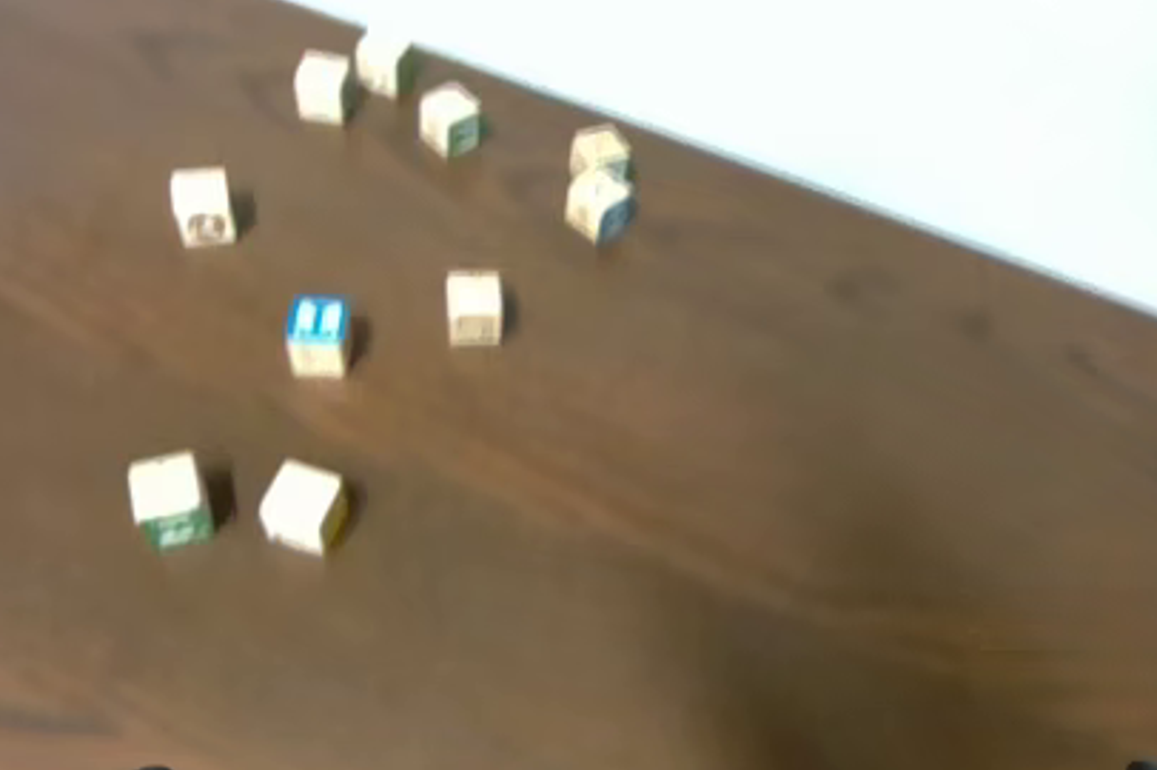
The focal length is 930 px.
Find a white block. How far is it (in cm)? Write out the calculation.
Position in the image: (200, 183)
Edge pixels: (195, 169), (208, 242)
Size in pixels = sqrt((208 - 195)^2 + (242 - 169)^2) = 74 px
Physical size ≈ 4.2 cm
Depth = focal length * physical size / size in pixels = 930 * 4.2 / 74 = 52.8 cm
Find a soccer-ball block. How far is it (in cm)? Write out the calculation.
Position in the image: (320, 312)
Edge pixels: (317, 298), (317, 375)
Size in pixels = 375 - 298 = 77 px
Physical size ≈ 4.2 cm
Depth = focal length * physical size / size in pixels = 930 * 4.2 / 77 = 50.7 cm
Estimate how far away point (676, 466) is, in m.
0.538
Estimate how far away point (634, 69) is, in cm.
65.3
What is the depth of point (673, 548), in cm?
51.0
